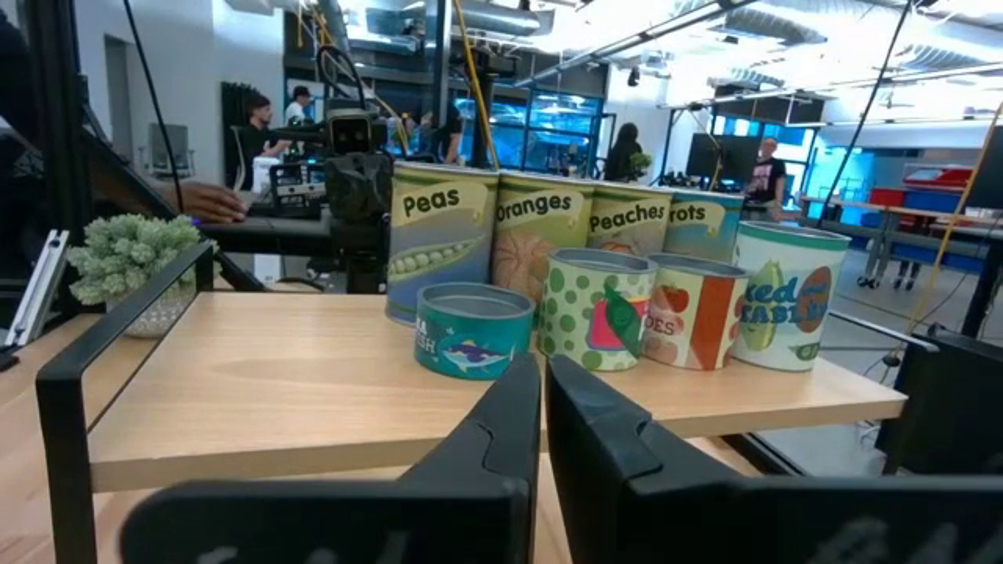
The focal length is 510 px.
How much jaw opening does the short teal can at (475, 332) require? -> 2in
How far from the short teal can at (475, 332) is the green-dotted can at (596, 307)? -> 3in
